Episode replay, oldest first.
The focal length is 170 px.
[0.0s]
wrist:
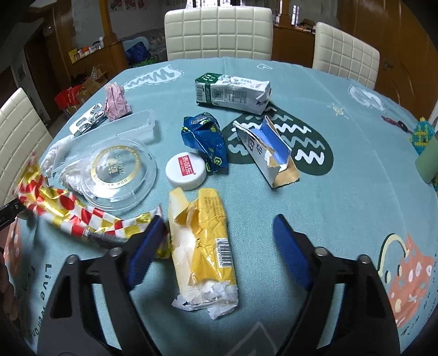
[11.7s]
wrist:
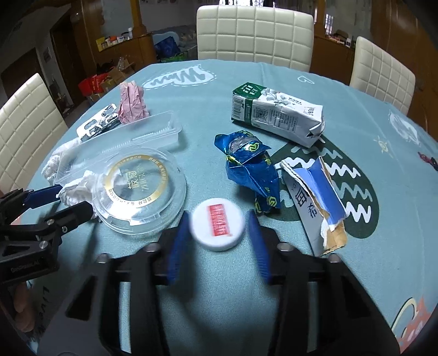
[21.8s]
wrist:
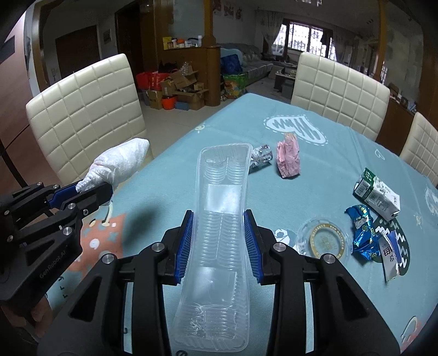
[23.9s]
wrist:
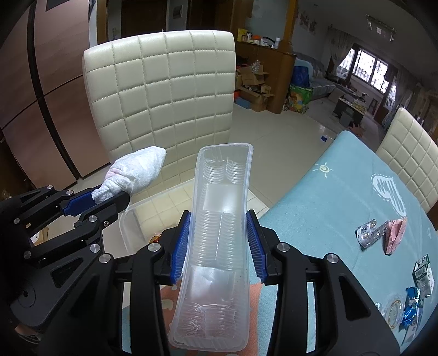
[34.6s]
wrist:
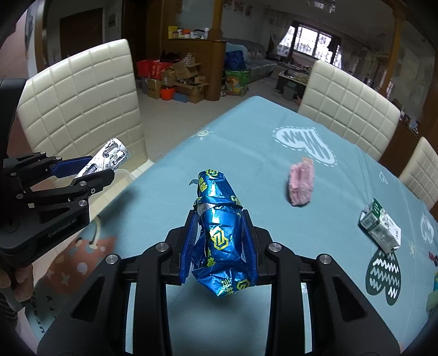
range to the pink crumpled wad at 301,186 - 21.8 cm
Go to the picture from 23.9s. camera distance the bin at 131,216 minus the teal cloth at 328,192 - 13.6 cm
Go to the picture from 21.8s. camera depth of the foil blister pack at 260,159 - 25.9 cm
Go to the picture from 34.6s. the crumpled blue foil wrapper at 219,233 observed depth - 8.7 cm
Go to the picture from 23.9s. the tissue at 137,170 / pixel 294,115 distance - 245.3 cm
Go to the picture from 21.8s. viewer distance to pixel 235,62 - 220.0 cm
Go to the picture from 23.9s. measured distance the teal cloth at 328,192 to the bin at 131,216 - 43.3 cm
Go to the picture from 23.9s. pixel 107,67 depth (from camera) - 22.9 cm
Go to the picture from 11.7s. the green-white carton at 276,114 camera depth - 16.0 cm
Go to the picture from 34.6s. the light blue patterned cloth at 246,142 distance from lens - 31.8 cm
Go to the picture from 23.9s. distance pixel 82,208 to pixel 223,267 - 13.1 cm
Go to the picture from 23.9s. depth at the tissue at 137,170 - 13.7 cm
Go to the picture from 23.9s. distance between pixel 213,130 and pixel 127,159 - 39.5 cm
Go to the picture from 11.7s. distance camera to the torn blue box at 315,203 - 10.1 cm
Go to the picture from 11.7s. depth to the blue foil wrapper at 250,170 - 10.9 cm
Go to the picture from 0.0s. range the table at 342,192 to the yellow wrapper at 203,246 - 15.2 cm
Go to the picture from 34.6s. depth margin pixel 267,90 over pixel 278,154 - 248.3 cm
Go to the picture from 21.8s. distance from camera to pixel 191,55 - 180.9 cm
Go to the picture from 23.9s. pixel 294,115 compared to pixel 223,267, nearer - pixel 223,267
